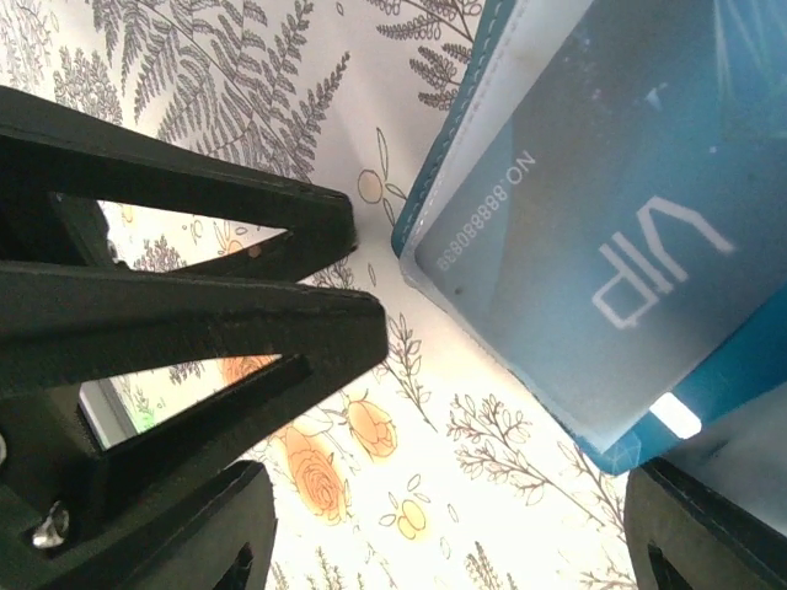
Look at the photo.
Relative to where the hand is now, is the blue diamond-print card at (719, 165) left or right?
Right.
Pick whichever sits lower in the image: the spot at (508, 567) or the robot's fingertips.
The spot at (508, 567).
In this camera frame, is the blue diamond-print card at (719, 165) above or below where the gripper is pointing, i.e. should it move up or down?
Up.
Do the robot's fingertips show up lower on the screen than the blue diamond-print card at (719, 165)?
Yes.
